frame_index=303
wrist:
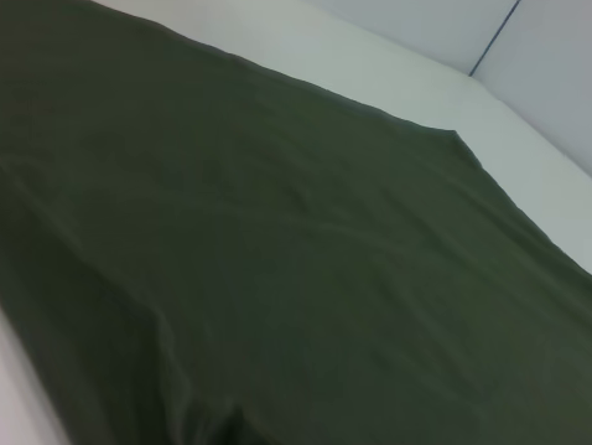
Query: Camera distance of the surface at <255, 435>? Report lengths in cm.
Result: 26.6
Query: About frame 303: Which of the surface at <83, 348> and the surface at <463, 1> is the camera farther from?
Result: surface at <463, 1>
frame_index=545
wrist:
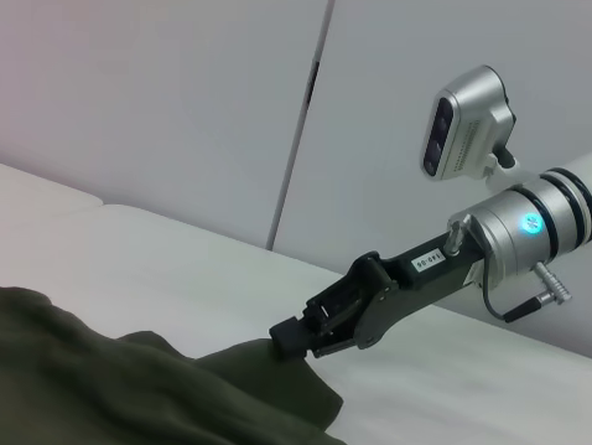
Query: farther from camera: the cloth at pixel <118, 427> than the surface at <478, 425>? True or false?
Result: false
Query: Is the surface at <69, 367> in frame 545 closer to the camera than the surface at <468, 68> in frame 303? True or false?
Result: true
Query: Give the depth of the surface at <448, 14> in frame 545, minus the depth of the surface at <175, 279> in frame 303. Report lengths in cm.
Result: 41.5
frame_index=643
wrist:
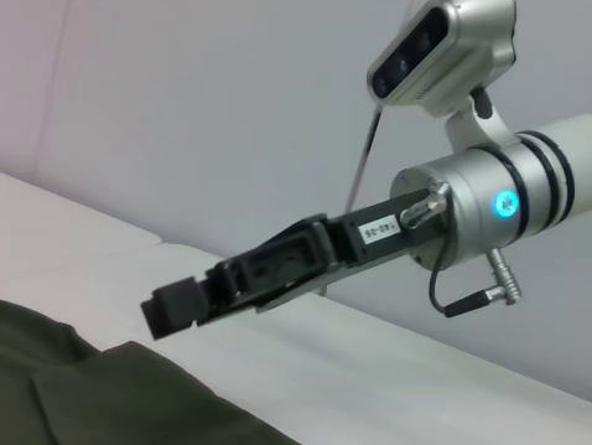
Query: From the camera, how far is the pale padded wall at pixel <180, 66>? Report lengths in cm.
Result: 86.3
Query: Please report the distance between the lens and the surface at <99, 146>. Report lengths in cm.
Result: 90.9
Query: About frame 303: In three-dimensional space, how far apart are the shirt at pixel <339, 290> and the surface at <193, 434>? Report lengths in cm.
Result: 15.2
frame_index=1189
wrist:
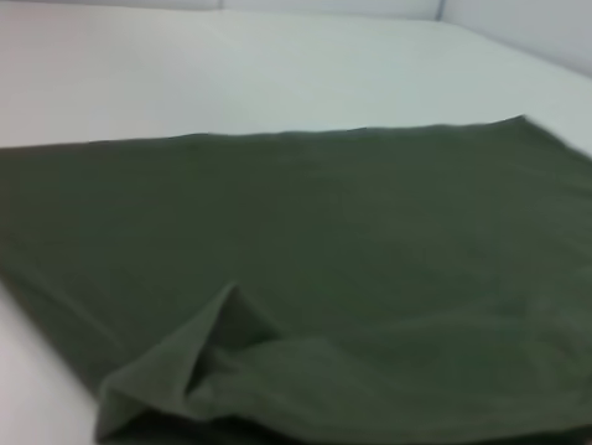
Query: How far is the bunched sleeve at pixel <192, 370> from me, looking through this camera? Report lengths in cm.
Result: 30.1
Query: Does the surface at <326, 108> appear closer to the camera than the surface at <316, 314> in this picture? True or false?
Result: false
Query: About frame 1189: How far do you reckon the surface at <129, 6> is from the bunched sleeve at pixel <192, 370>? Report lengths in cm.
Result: 69.8
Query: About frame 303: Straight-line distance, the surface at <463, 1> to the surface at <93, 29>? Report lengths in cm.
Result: 72.4
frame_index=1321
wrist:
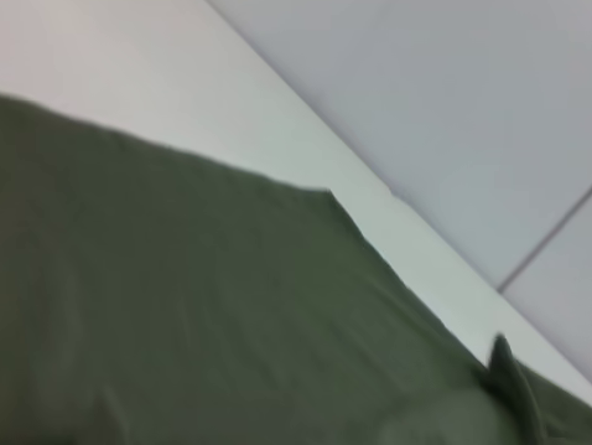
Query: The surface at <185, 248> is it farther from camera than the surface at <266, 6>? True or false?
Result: false
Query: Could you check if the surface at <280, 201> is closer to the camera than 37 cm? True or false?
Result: false
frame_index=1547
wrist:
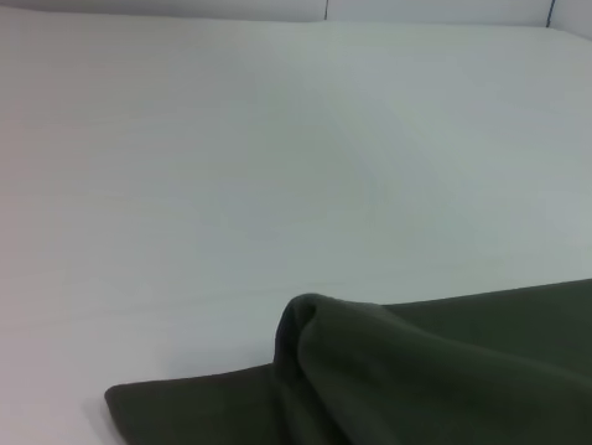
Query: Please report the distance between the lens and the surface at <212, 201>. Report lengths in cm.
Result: 45.6
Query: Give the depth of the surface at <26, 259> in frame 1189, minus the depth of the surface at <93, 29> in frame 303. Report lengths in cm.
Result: -16.0
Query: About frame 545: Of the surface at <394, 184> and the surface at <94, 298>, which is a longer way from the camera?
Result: surface at <394, 184>
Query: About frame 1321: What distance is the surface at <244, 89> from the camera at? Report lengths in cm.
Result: 91.6
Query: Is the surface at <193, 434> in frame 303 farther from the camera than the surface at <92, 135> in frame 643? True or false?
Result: false
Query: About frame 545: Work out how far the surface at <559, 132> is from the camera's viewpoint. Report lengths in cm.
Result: 73.5
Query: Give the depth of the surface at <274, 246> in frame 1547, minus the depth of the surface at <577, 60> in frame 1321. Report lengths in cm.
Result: -50.6
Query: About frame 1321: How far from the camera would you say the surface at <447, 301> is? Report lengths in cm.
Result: 74.4
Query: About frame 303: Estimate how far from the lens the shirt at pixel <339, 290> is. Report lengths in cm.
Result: 38.9
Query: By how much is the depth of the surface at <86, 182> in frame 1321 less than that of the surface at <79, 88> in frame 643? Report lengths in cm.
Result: 47.0
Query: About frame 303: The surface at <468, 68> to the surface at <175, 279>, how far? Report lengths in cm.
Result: 96.5
